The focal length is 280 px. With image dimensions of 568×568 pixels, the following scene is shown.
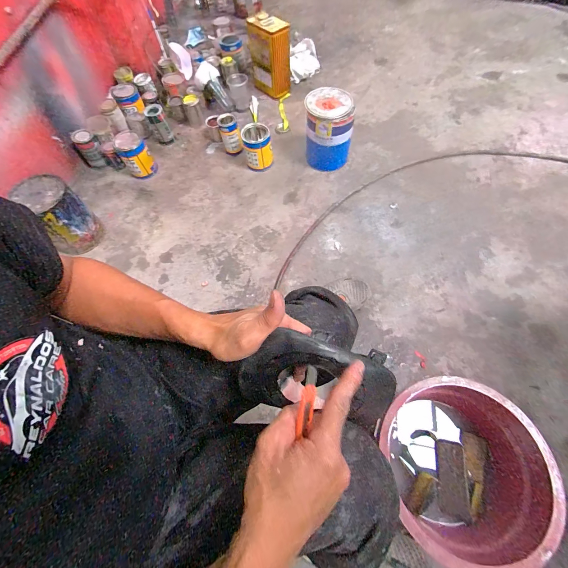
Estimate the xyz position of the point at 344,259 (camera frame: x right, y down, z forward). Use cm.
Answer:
(19.3, -7.7, 89.8)

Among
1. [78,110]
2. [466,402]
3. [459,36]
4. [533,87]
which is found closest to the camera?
[466,402]

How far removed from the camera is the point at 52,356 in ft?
0.759

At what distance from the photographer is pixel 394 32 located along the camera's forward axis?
4.575 ft

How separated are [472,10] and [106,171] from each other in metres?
1.941

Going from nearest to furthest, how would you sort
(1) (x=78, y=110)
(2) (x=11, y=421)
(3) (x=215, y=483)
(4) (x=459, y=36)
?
1. (2) (x=11, y=421)
2. (3) (x=215, y=483)
3. (1) (x=78, y=110)
4. (4) (x=459, y=36)

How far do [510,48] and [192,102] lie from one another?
144.7cm

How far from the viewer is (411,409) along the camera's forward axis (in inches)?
24.90

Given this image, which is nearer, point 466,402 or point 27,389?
point 27,389

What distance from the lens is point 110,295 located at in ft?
1.074

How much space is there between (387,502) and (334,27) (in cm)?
192.5

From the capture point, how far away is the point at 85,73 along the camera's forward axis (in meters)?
1.019

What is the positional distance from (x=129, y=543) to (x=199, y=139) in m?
1.248

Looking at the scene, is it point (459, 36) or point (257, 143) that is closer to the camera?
point (257, 143)

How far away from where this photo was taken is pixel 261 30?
106.8 cm

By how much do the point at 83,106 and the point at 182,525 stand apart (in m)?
1.322

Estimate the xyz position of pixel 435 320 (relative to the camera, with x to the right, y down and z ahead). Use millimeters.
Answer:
(428, 104, 794)

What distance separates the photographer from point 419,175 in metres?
1.019

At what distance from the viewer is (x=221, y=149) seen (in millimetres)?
1133

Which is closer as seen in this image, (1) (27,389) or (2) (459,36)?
(1) (27,389)

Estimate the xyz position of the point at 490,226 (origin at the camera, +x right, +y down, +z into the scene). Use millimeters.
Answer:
(666, -186, 907)

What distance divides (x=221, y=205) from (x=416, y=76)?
1.051 metres

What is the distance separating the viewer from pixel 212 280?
2.931ft
